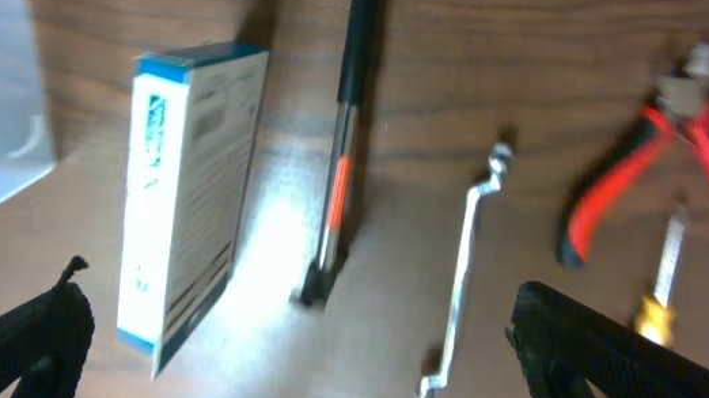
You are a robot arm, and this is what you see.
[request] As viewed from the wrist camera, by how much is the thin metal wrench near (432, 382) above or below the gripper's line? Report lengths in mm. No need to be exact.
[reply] Just 159 millimetres down.
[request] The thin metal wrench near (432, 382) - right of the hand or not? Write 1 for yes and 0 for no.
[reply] 1
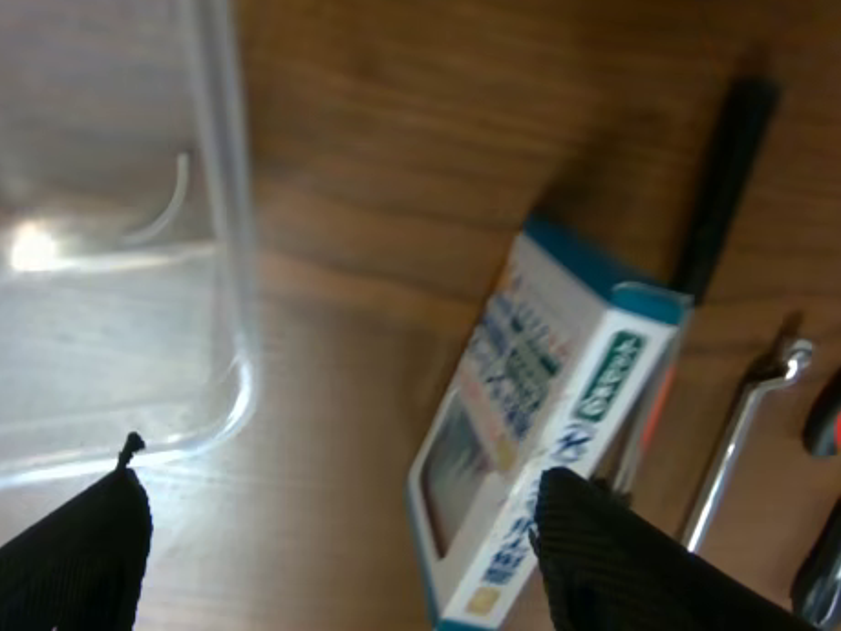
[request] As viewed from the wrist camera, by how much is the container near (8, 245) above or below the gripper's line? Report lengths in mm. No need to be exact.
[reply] Just 3 millimetres up.
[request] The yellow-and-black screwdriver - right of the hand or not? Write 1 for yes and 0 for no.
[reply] 1
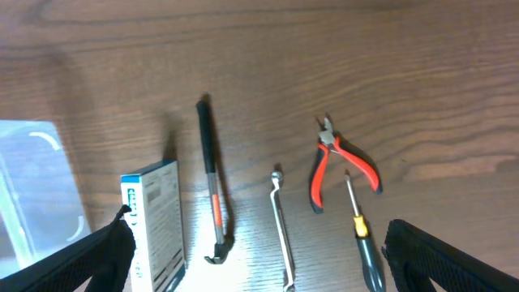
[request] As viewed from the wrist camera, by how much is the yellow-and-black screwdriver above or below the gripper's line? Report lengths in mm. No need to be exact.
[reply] Just 179 millimetres down.
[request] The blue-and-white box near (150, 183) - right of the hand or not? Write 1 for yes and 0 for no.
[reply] 0
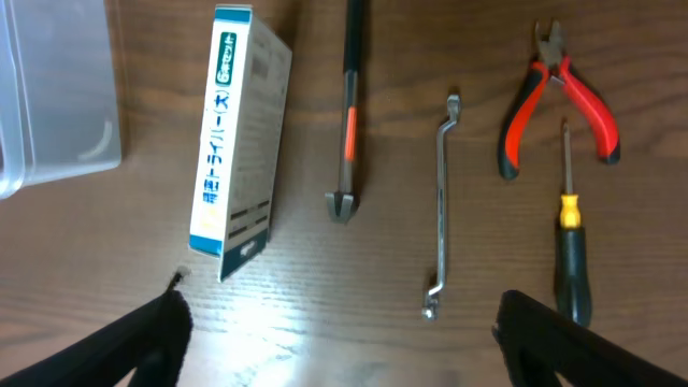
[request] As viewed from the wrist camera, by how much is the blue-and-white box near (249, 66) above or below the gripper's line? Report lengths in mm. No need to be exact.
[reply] Just 55 millimetres up.
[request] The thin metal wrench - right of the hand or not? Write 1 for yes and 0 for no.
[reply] 1
